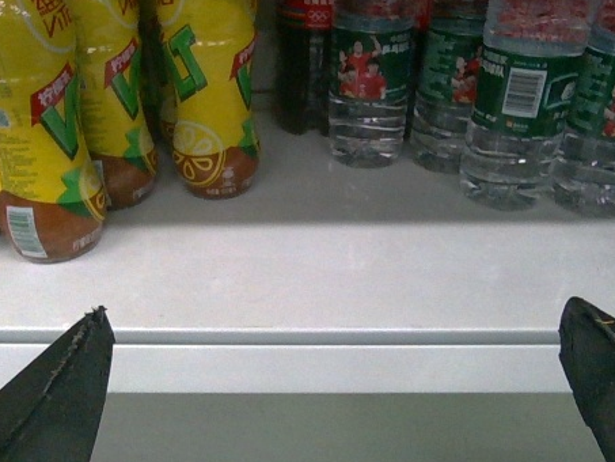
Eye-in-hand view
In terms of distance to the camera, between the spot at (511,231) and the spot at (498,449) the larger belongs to the spot at (498,449).
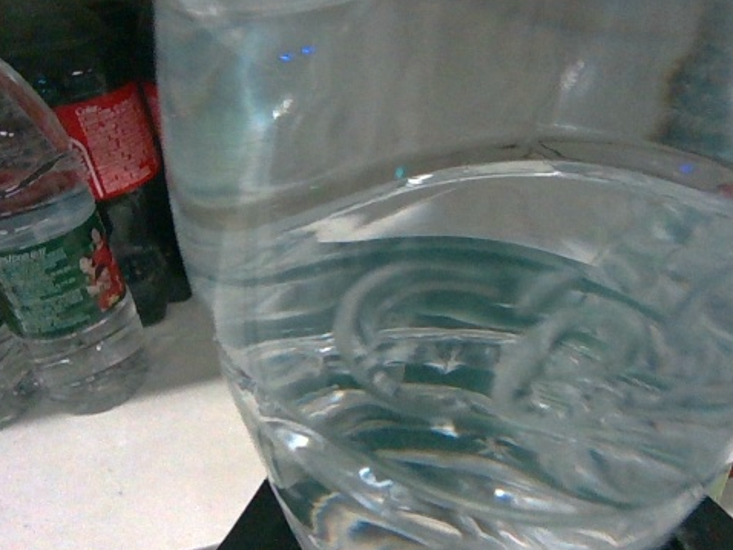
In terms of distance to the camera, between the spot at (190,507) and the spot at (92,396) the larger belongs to the spot at (92,396).
